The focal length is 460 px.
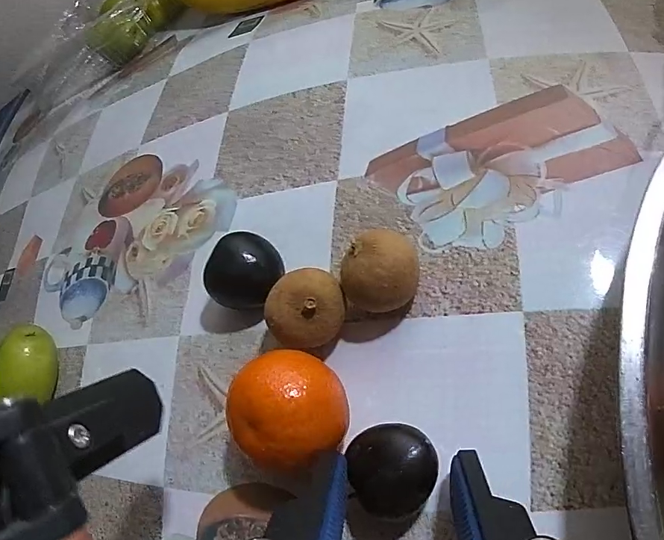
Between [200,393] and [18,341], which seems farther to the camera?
[18,341]

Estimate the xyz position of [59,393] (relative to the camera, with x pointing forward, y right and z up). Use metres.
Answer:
(0.203, -0.145, -0.057)

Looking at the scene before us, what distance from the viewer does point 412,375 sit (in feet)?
0.454

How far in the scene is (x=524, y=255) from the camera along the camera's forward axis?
0.142 metres

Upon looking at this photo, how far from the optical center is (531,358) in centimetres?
12.7

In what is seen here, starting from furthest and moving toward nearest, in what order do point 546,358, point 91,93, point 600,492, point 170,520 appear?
point 91,93
point 170,520
point 546,358
point 600,492

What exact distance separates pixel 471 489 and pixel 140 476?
0.136 m

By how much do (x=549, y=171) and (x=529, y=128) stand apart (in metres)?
0.022

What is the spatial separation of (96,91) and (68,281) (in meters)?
0.199

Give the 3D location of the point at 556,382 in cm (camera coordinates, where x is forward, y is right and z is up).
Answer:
(12.0, 6.6, -3.2)

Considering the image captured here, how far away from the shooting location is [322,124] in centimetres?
20.3

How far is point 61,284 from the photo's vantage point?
0.780 feet

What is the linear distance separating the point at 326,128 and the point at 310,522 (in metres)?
0.165

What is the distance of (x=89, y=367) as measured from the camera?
20.0cm

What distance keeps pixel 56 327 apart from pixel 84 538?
0.116 meters

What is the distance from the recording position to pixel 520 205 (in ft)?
0.491

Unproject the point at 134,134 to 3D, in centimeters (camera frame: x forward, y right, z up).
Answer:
(26.9, -12.8, 9.0)

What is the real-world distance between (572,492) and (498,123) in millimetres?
138

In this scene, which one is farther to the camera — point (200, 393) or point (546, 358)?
point (200, 393)

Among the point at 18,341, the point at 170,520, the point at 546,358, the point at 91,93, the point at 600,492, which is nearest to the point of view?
the point at 600,492

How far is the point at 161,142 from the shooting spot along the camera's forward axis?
0.250m

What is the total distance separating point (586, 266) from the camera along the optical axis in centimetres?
13.2

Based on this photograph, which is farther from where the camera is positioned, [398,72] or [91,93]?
[91,93]
